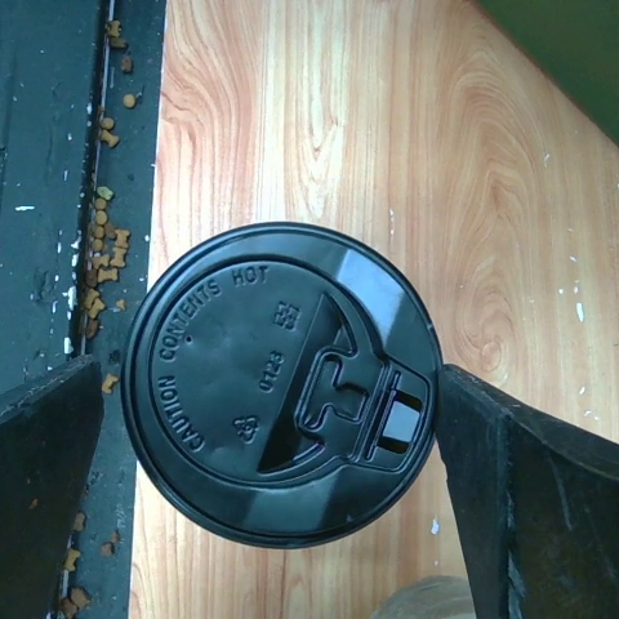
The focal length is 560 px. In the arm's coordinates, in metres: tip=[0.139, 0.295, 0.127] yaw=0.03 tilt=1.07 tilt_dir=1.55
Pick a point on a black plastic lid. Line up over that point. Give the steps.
Black plastic lid: pixel (284, 361)
Where the gripper would land: (266, 373)
Error right in the picture ≈ 0.005 m
Error up in the picture ≈ 0.002 m
Picture right, in the arm's axes = (cos(yaw), sin(yaw)) = (cos(0.03), sin(0.03)) = (1.000, 0.030)
Picture up, in the arm's axes = (-sin(yaw), cos(yaw)) = (-0.030, 1.000)
Move = error right × picture right + error up × picture up = 0.005 × (1.000, 0.030) + 0.002 × (-0.030, 1.000) = (0.005, 0.002) m
Target = tip + move = (0.139, 0.295) + (0.005, 0.002) = (0.144, 0.297) m
Length of the move = √(0.005² + 0.002²) = 0.005 m
Lined up already (within 0.02 m)? 0.005 < 0.02, so yes
